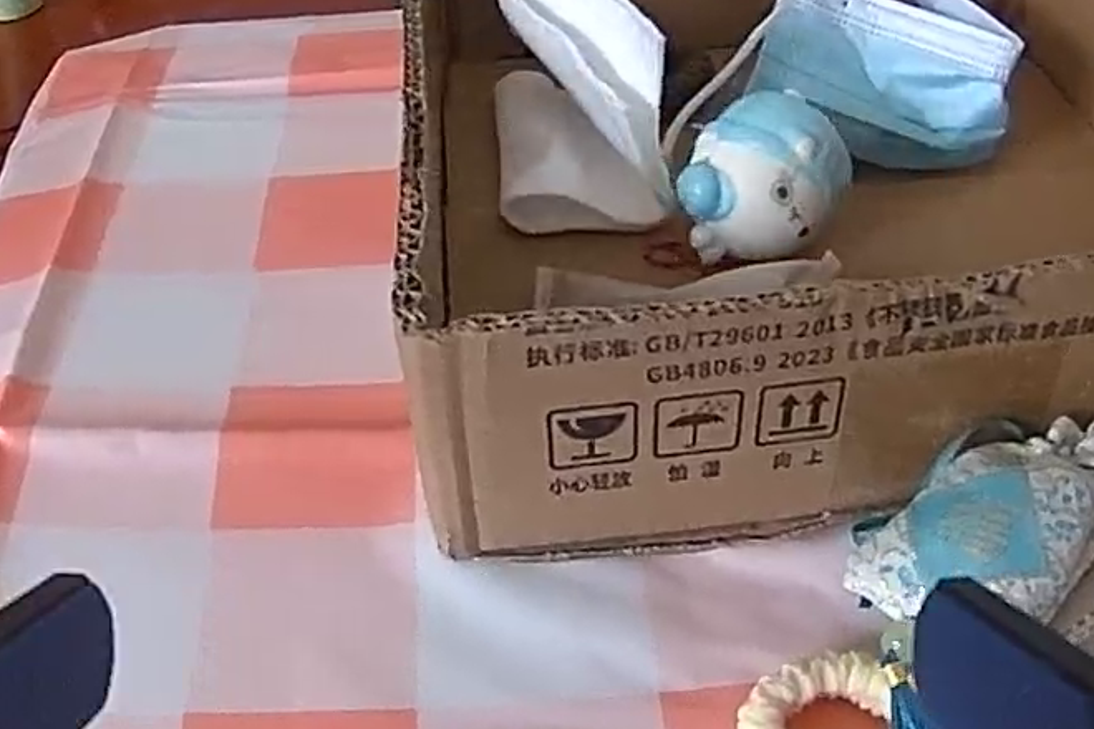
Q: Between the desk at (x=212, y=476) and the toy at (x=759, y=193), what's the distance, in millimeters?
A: My estimate is 172 mm.
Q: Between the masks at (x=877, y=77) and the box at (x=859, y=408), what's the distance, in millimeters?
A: My estimate is 166 mm.
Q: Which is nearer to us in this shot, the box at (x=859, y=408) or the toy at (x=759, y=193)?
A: The box sits closer.
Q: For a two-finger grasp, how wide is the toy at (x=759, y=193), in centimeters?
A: My estimate is 5.5 cm.
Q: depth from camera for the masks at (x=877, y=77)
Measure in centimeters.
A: Roughly 40.8 cm from the viewpoint.
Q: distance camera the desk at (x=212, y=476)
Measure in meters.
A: Maybe 0.333 m.
